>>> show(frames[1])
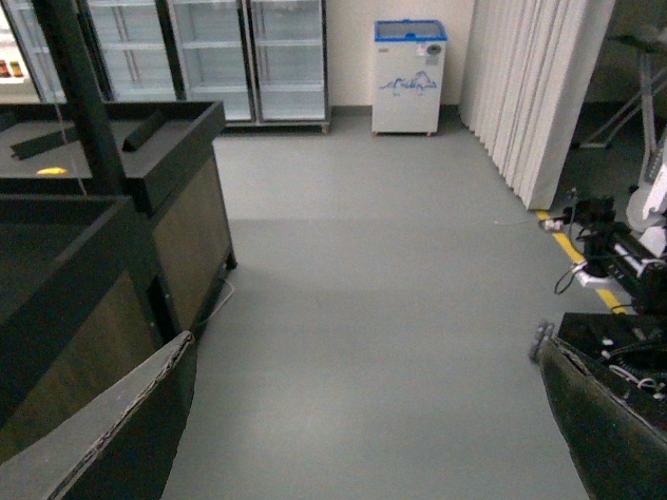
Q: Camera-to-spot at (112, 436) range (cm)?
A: approximately 6.8 centimeters
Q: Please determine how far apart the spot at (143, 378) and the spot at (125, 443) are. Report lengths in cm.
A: approximately 1.3 centimeters
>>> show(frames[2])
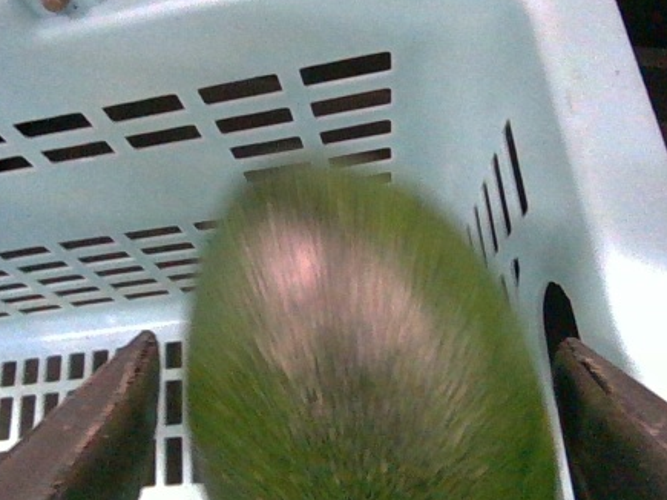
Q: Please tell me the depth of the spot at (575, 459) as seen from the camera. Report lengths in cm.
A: approximately 9.6 centimeters
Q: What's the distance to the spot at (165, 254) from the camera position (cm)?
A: approximately 26.5 centimeters
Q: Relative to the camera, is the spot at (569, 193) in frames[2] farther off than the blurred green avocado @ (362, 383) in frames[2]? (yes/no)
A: yes
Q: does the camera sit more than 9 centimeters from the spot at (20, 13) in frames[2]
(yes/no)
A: yes
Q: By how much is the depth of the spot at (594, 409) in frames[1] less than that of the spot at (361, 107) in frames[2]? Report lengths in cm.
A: 11.0 centimeters
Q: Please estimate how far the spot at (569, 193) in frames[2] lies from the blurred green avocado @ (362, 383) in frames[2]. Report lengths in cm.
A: approximately 6.0 centimeters
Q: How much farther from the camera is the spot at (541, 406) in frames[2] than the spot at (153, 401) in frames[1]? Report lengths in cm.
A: 2.8 centimeters
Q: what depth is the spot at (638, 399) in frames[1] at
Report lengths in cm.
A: approximately 7.5 centimeters
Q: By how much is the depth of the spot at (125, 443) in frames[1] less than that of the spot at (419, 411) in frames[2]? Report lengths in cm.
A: 2.2 centimeters
